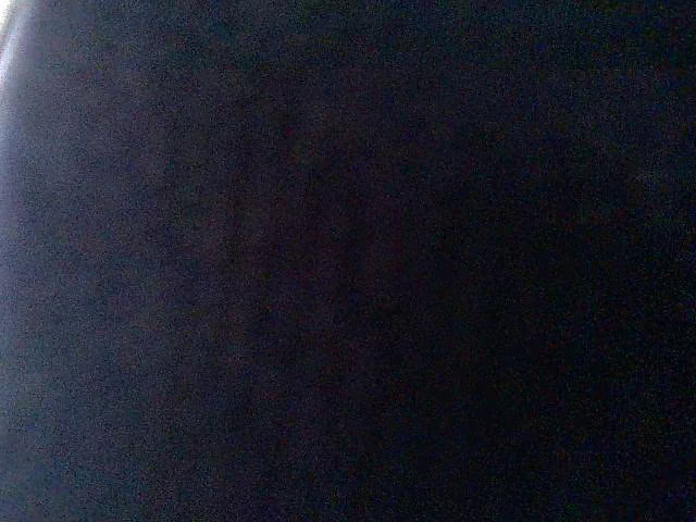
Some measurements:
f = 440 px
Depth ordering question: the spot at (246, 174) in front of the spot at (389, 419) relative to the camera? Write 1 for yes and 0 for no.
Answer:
1
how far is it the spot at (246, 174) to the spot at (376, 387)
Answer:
The estimated distance from the spot at (376, 387) to the spot at (246, 174) is 0.051 metres.
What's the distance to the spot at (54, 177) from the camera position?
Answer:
The distance from the camera to the spot at (54, 177) is 0.086 metres.
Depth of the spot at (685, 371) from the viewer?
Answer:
The scene depth at the spot at (685, 371) is 0.087 metres.
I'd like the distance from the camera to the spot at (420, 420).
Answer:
From the viewpoint of this photo, the spot at (420, 420) is 0.090 metres away.
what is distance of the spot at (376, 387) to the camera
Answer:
The distance from the camera to the spot at (376, 387) comes out to 0.091 metres.
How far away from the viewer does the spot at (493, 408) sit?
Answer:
The camera sees the spot at (493, 408) at a depth of 0.090 metres.
